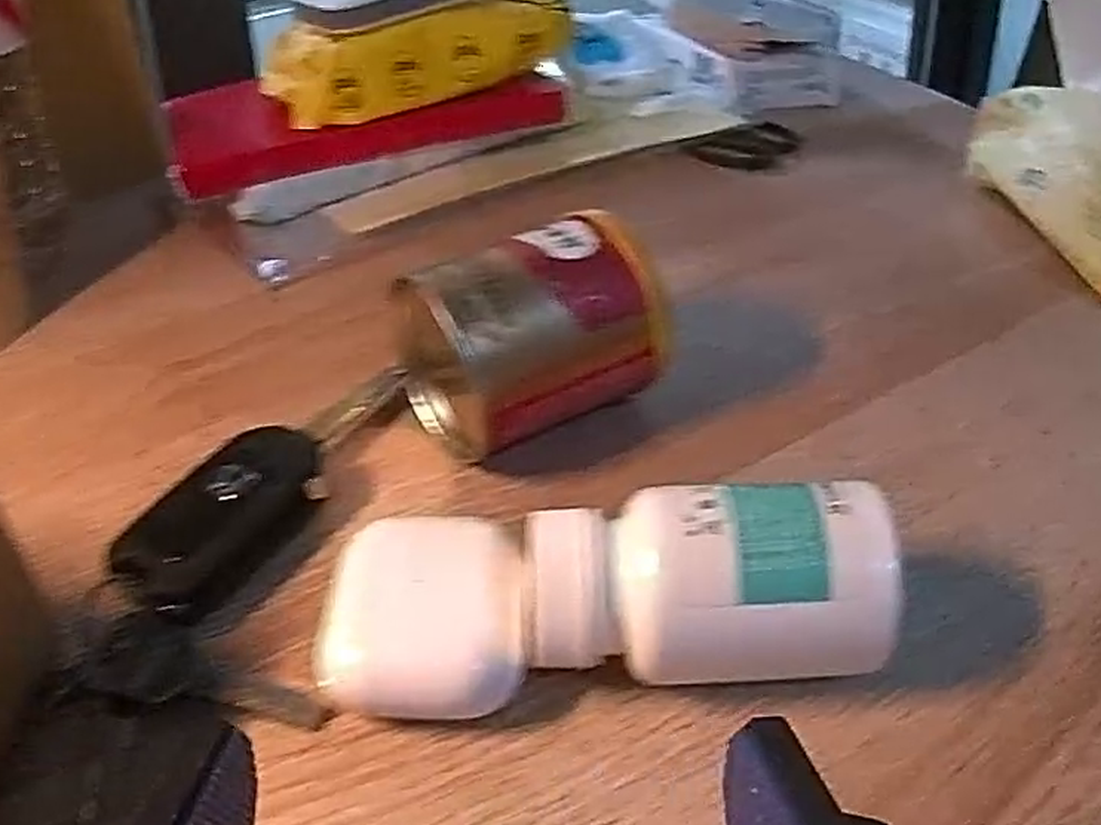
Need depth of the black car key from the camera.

~22.9 centimetres

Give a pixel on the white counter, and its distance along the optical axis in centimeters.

Not found

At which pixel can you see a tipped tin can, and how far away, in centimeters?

column 539, row 328, 23.0 centimetres

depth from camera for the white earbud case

~19.3 centimetres

